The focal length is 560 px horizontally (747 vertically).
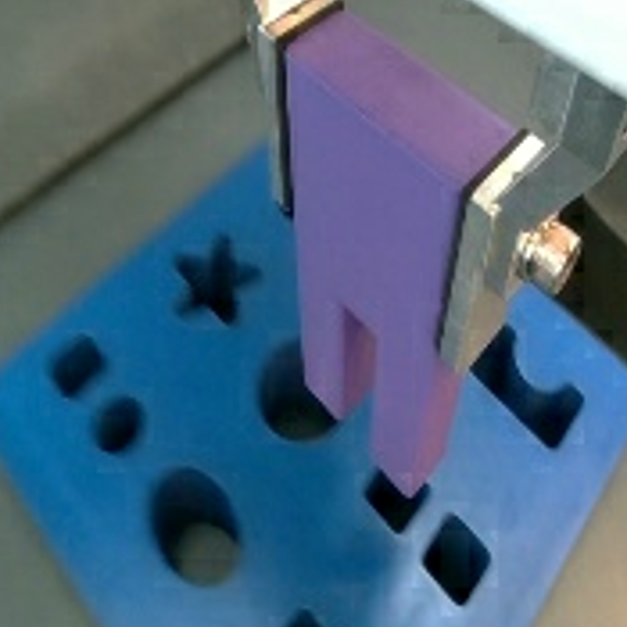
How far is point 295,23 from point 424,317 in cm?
6.1

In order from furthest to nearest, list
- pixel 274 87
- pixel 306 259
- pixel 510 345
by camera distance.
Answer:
pixel 510 345 → pixel 306 259 → pixel 274 87

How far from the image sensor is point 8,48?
1.191 feet

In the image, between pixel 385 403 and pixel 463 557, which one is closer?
pixel 385 403

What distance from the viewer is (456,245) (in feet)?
0.40

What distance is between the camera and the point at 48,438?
0.812 ft

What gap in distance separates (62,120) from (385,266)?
12.53 inches

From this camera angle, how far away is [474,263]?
4.55 inches

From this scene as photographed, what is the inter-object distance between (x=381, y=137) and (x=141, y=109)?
0.34 metres

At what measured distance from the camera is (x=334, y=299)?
16.7 cm

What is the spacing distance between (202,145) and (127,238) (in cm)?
7.8

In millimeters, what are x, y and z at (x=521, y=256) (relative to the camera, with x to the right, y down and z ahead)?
(43, -9, 114)

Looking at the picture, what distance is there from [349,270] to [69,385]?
18.4 cm

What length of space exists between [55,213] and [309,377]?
0.812 ft

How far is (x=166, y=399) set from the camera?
10.13 inches

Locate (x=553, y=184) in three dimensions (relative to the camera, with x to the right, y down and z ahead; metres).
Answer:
(0.044, -0.018, 0.102)

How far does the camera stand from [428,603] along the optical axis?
21.6cm

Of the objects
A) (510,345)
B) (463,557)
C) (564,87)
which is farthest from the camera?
(510,345)

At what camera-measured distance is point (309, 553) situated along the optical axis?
0.737 feet

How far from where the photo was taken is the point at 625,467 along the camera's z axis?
0.29 metres

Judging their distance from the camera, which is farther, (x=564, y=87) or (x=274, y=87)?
(x=274, y=87)

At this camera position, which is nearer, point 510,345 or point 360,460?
point 360,460

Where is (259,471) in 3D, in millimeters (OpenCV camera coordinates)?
(-23, 51, 241)
